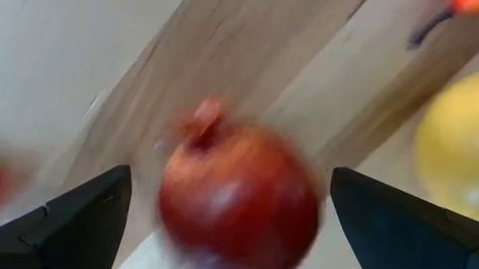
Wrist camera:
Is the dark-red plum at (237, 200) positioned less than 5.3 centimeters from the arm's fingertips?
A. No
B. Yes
B.

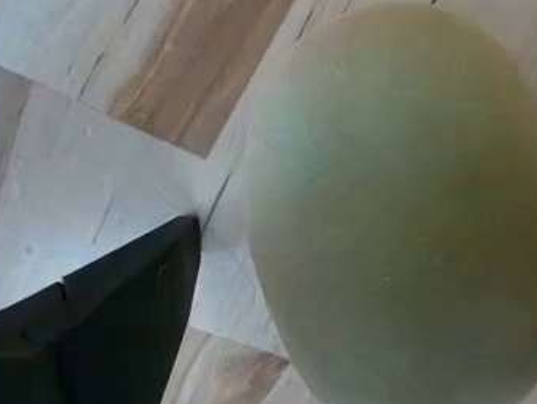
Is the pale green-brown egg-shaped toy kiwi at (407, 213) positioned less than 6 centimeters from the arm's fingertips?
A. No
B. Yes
B.

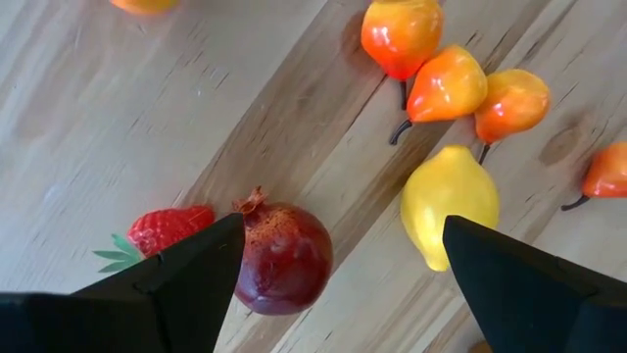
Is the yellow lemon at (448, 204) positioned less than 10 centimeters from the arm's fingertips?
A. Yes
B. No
A.

